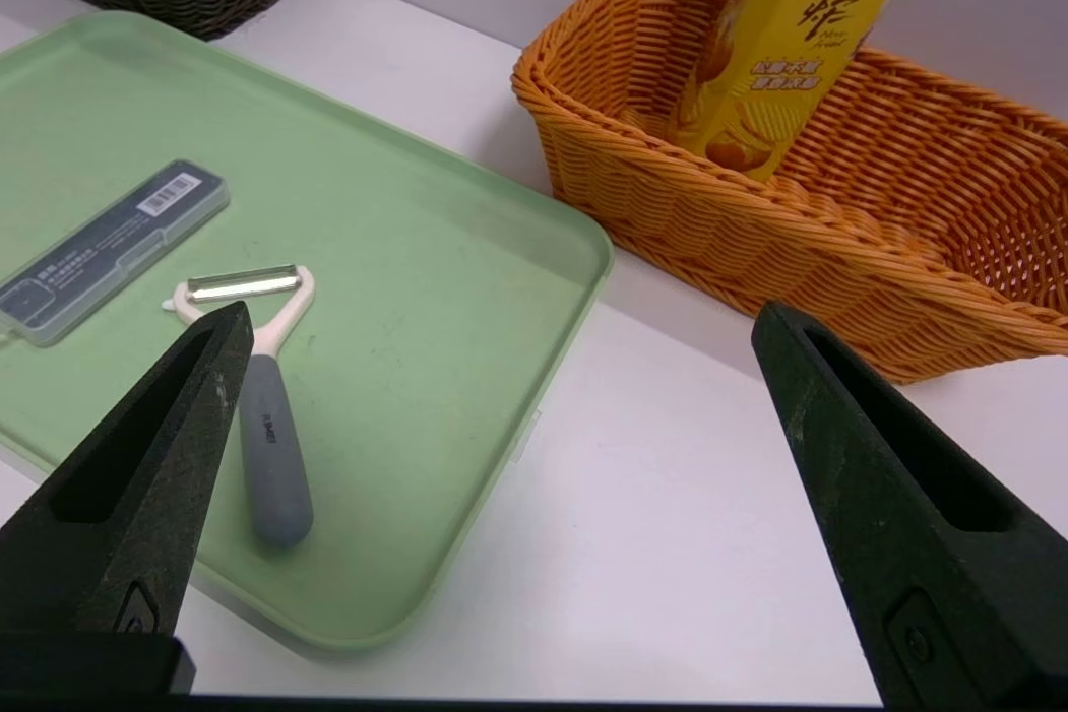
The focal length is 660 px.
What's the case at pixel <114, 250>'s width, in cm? 3.7
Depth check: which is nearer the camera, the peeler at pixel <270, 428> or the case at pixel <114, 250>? peeler
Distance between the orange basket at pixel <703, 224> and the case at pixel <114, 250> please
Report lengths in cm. 28.5
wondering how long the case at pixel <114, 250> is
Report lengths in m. 0.124
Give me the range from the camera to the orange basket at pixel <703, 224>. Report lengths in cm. 32.5
